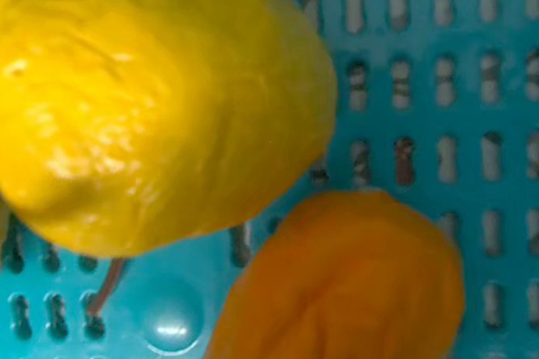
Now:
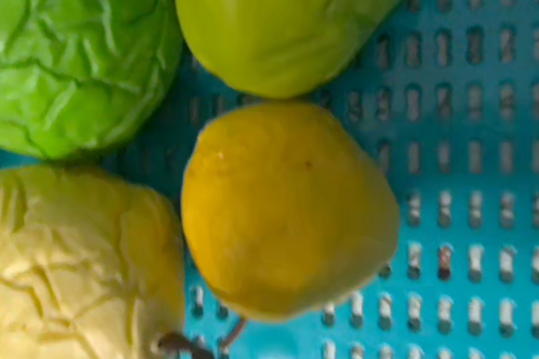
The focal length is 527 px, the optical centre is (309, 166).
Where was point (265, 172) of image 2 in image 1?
out of view
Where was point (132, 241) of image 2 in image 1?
out of view
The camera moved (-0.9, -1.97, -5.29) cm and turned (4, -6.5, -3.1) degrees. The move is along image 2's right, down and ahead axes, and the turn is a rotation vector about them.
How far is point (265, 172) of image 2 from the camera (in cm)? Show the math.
Same point in image 1: out of view, so can't triangulate
Depth ≈ 12.2 cm
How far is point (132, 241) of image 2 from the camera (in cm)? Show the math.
Same point in image 1: out of view, so can't triangulate
Depth ≈ 13.0 cm
